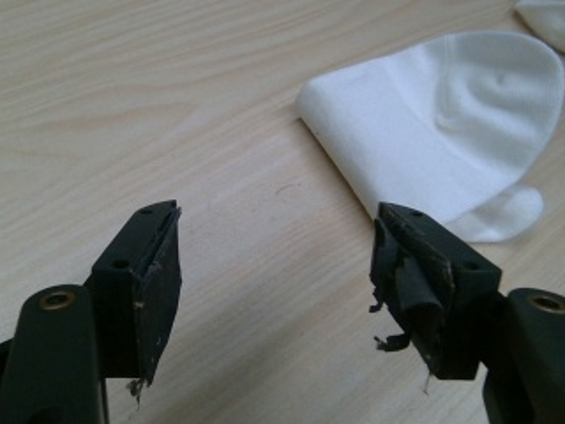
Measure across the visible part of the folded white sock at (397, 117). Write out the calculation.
Physical span ≈ 9.8 cm
Edge pixels: (297, 98), (545, 147)
Span in pixels = √((545 - 297)² + (147 - 98)²) = 253 px
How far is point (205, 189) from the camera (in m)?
0.152
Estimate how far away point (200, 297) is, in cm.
12.9
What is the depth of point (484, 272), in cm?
6.7
